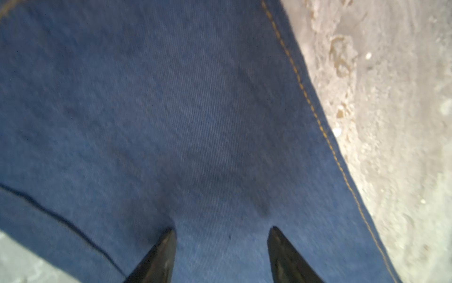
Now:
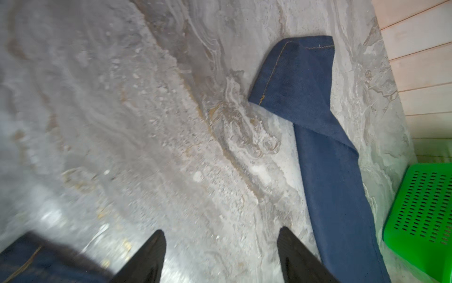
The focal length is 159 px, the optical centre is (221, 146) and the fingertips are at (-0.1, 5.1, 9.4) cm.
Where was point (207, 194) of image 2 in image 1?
[442, 137]
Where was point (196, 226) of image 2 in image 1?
[411, 176]
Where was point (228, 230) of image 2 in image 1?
[436, 197]
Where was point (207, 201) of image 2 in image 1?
[437, 146]
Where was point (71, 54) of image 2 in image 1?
out of view
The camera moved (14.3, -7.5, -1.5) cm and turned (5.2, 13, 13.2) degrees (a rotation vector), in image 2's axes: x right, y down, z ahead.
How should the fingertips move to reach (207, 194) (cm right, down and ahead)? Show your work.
Same point in image 1: (442, 137)
Lens distortion: small
Corrected for the turn = (442, 137) rotated by (-5.2, -13, -13.2) degrees = (355, 117)
Shift in x = 355 - 207 = 148 px
Pixels from centre = 355 - 221 = 134 px
Depth = (focal length · move right - pixels from centre · move ahead) / shift = (159 · 14.3 - 134 · (-1.5)) / 148 = (2273.7 - (-201)) / 148 = 2474.7 / 148 = 16.7 cm
Right of the camera ≈ -1.5 cm
Down from the camera ≈ 4.7 cm
From the fingertips = (right, down, depth) - fingertips = (-1.5, 4.7, 16.7) - (-0.1, 5.1, 9.4) = (-1.4, -0.4, 7.3) cm
Is that point where the fingertips would close? no
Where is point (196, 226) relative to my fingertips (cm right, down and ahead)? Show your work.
Same point in image 1: (411, 176)
Lens distortion: small
Corrected for the turn = (411, 176) rotated by (-5.2, -13, -13.2) degrees = (345, 151)
Shift in x = 345 - 196 = 149 px
Pixels from centre = 345 - 221 = 124 px
Depth = (focal length · move right - pixels from centre · move ahead) / shift = (159 · 14.3 - 124 · (-1.5)) / 149 = (2273.7 - (-186)) / 149 = 2459.7 / 149 = 16.5 cm
Right of the camera ≈ -2.6 cm
Down from the camera ≈ 7.8 cm
From the fingertips = (right, down, depth) - fingertips = (-2.6, 7.8, 16.5) - (-0.1, 5.1, 9.4) = (-2.5, 2.7, 7.1) cm
Is that point where the fingertips would close? no
